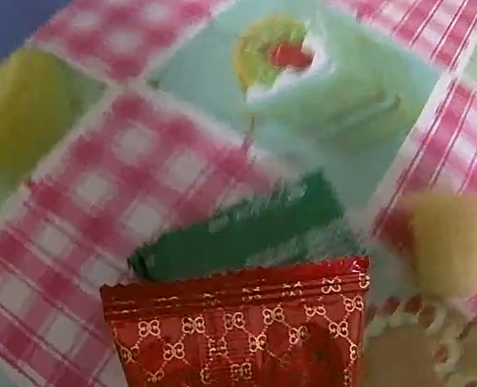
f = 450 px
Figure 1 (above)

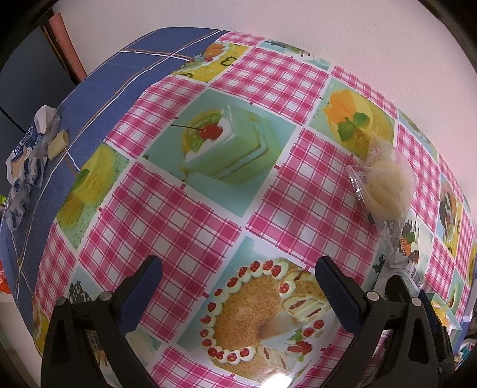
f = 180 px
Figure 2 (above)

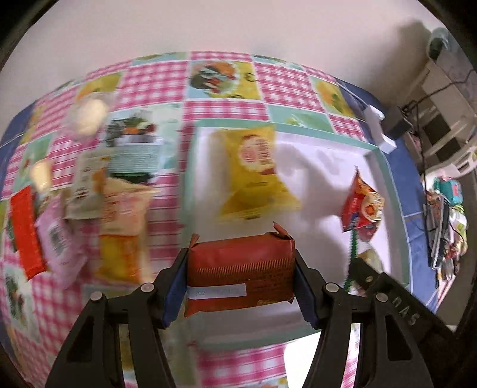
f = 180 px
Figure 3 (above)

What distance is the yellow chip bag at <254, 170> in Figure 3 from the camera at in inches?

5.9

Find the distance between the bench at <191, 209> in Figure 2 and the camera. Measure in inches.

5.8

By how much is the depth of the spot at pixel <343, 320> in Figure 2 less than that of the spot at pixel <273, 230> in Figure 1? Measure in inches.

3.2

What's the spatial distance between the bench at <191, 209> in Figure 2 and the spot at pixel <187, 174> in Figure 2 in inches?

1.2

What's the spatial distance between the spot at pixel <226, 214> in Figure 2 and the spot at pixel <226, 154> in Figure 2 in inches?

2.1

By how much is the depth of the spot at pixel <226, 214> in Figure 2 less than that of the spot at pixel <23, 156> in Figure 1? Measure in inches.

1.2

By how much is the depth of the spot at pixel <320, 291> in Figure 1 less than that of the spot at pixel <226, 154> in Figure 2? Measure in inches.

2.5

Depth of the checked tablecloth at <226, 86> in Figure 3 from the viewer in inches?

9.9

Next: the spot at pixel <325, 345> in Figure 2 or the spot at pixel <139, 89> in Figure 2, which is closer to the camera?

spot at pixel <325, 345> in Figure 2

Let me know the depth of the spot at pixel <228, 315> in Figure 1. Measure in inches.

3.7

